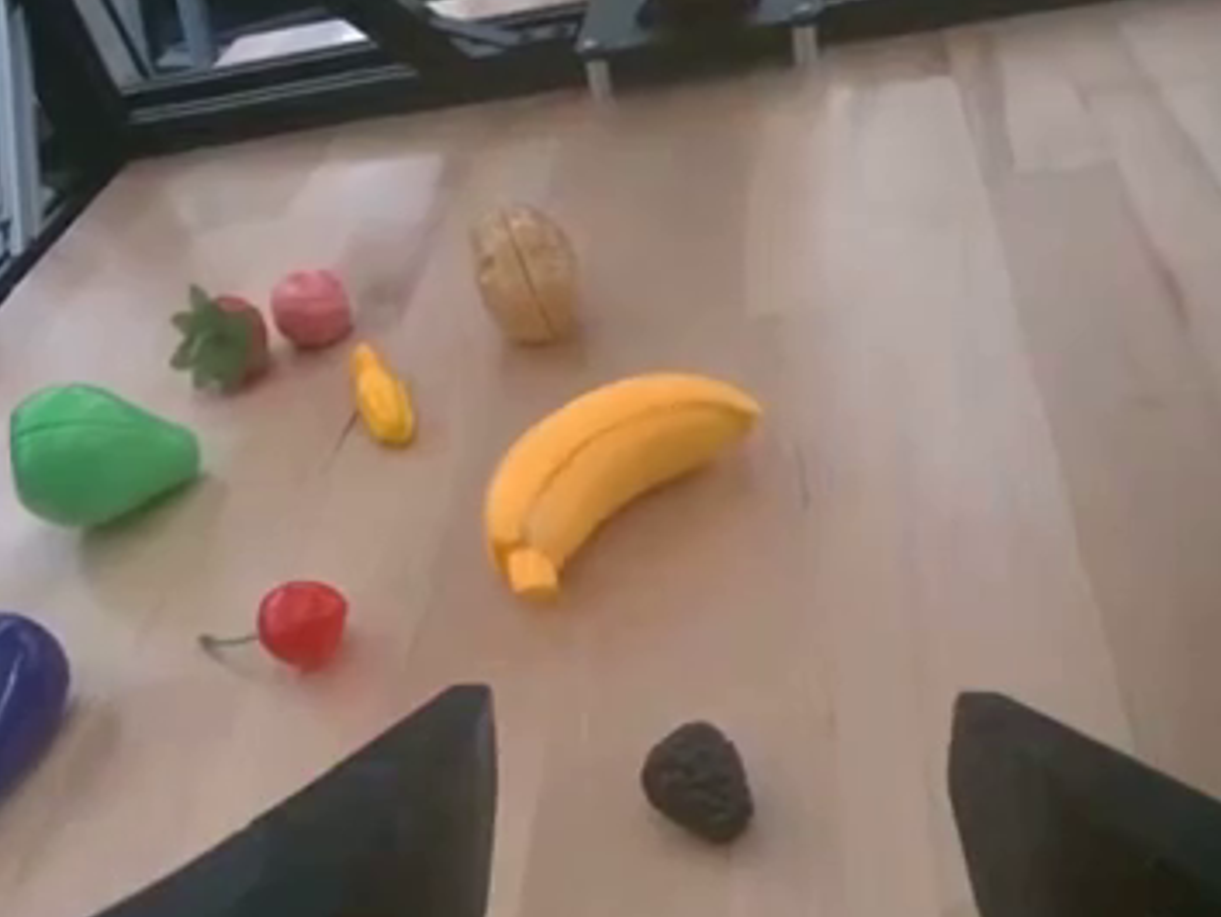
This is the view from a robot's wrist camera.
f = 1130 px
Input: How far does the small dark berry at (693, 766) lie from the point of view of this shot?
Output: It's about 258 millimetres away.
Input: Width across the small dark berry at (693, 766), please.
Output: 27 millimetres
